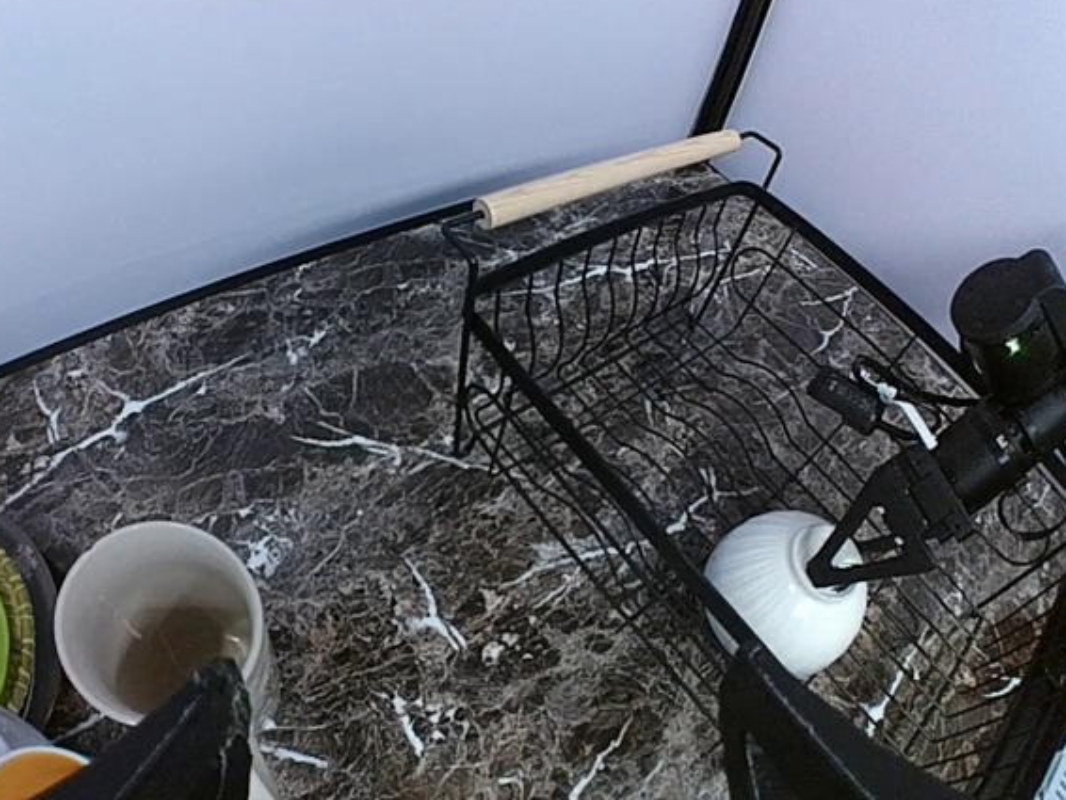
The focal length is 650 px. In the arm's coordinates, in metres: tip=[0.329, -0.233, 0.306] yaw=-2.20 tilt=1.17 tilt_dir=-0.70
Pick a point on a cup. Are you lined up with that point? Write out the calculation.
Cup: at (159, 601)
Going straight down, the gripper lands at: (403, 796)
Gap right in the image ≈ -0.133 m
Gap up in the image ≈ 0.080 m
Image right, in the arm's axes = (cos(yaw), sin(yaw)) = (cos(-2.20), sin(-2.20)) = (-0.589, -0.808)
Image up, in the arm's axes = (-sin(yaw), cos(yaw)) = (0.808, -0.589)
Move = gap right · image right + gap up · image up = -0.133 · (-0.589, -0.808) + 0.080 · (0.808, -0.589) = (0.143, 0.060) m
Goal = tip + move = (0.329, -0.233) + (0.143, 0.060) = (0.472, -0.173) m
Length of the move = √(0.143² + 0.060²) = 0.155 m
Lined up (within 0.02 m)? 0.155 ≥ 0.02, so no
